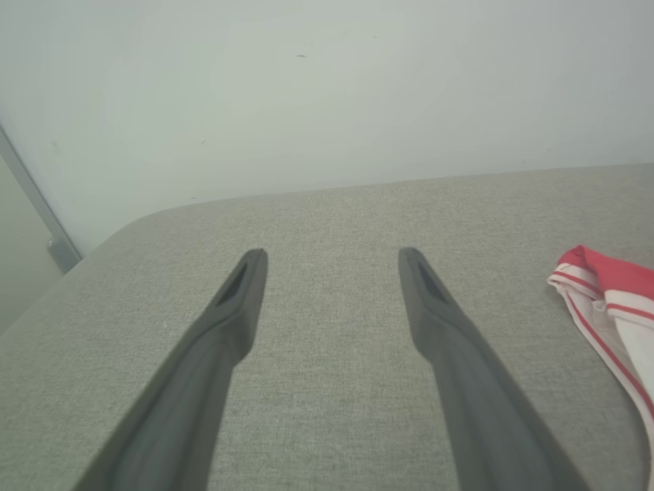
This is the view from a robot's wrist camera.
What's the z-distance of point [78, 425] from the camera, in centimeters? About 22.1 cm
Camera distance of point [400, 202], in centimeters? About 39.4 cm
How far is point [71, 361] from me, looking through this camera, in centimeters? About 26.9 cm
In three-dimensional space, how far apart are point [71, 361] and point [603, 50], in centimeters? About 77.8 cm
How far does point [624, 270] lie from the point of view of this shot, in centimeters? About 19.7 cm
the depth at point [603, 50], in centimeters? About 46.8 cm
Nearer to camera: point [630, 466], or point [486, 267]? Point [630, 466]
